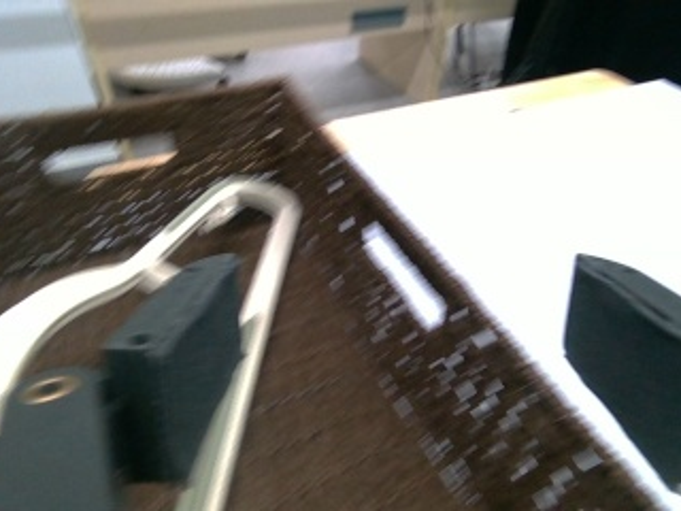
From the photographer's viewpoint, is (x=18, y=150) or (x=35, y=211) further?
(x=35, y=211)

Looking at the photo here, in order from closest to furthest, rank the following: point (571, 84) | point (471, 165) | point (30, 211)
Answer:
point (30, 211), point (471, 165), point (571, 84)

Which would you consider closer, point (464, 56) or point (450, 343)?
point (450, 343)

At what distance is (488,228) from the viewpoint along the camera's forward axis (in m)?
0.42

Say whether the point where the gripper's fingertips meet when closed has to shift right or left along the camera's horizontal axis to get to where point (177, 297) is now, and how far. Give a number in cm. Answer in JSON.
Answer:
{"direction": "left", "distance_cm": 4.1}

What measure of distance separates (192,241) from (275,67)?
74.62 inches

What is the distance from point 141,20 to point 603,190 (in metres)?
1.24

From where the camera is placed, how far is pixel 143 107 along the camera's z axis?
0.32 metres

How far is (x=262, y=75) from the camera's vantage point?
2.00 meters

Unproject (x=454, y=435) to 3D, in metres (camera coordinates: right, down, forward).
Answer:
(0.059, 0.093, 0.236)

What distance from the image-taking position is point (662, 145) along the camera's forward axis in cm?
53.9

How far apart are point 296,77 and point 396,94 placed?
44.4 centimetres

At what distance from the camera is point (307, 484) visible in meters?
0.25

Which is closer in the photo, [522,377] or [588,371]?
[588,371]

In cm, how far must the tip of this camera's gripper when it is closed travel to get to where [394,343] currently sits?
16.7

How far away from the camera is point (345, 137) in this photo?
553 millimetres

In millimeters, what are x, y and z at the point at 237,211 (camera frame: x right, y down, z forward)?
(-88, -37, 400)

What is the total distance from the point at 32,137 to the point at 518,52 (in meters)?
1.58

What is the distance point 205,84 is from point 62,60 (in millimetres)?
663

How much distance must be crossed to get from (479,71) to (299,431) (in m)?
2.03

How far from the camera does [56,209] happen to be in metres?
0.33

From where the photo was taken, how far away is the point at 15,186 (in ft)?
1.02

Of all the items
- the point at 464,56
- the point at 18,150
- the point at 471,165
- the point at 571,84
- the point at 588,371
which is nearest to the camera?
the point at 588,371

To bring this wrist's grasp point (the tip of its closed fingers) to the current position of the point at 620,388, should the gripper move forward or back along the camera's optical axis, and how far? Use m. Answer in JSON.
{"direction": "back", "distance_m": 0.036}

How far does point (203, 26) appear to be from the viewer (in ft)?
4.34

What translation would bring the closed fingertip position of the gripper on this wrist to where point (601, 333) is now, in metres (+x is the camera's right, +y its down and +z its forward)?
(0.034, 0.006, -0.032)

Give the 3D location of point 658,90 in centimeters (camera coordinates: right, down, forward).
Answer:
(46.5, -24.1, 65.5)
